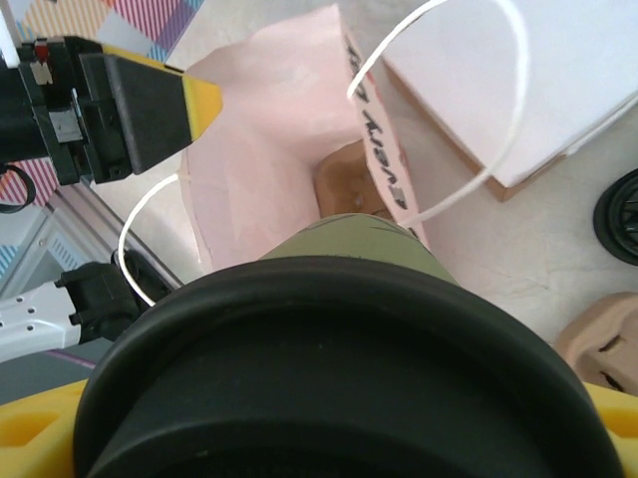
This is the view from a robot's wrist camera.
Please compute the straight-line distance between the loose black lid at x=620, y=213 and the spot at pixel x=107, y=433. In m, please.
0.416
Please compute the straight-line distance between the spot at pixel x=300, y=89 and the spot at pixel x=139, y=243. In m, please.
0.408
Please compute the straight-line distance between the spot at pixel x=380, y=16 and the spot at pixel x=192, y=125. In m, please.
0.387
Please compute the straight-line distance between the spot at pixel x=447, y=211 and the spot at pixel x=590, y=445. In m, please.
0.401
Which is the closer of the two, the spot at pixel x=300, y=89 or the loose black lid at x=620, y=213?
spot at pixel x=300, y=89
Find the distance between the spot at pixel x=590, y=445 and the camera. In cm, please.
5.9
